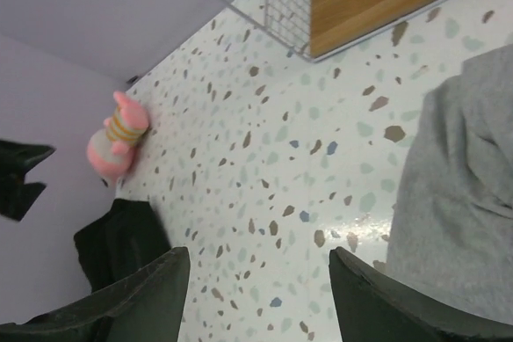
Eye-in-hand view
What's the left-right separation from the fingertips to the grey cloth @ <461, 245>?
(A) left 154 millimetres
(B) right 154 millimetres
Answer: B
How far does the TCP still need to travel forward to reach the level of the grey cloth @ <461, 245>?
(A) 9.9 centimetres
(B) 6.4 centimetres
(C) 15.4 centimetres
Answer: B
